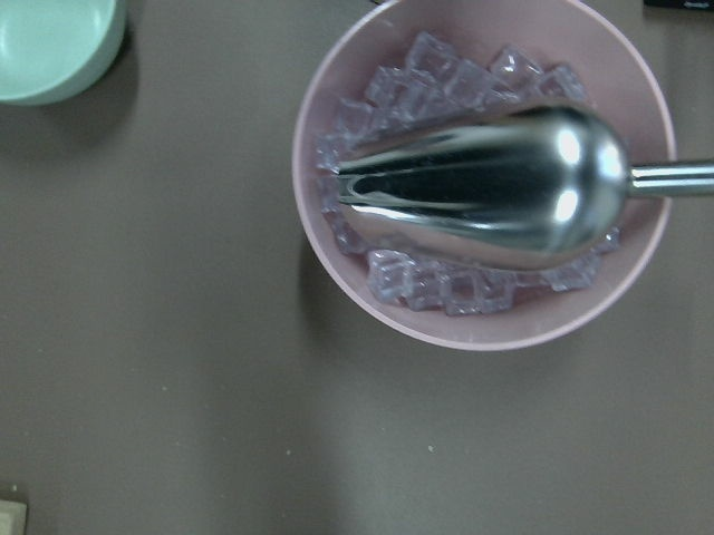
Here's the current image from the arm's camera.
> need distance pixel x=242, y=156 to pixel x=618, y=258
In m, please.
0.25
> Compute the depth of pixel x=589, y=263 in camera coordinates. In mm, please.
294
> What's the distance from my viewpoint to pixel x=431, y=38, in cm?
31
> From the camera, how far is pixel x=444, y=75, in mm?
310
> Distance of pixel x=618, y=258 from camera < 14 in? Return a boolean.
true
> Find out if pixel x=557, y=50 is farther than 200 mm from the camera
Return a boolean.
true
